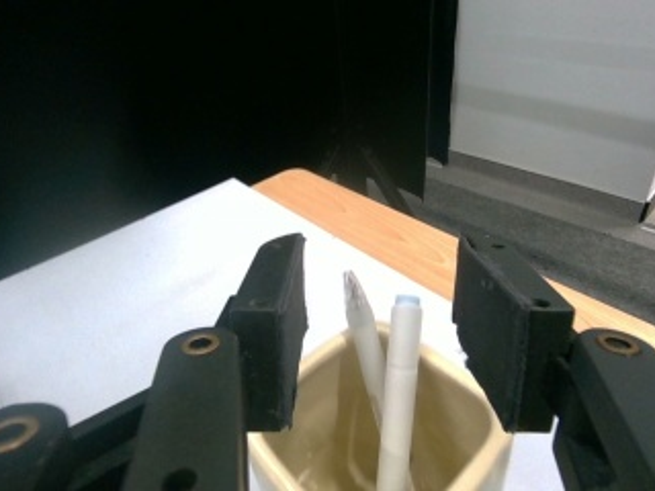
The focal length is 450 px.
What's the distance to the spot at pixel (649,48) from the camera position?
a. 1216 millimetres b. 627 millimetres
a
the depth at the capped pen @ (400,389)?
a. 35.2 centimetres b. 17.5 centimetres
b
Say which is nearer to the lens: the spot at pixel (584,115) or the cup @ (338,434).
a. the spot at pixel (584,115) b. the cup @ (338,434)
b
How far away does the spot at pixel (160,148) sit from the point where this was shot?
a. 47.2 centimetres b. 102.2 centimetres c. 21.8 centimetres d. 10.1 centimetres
b
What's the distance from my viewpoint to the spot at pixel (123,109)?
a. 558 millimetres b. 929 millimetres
b
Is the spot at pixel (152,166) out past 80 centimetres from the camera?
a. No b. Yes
b
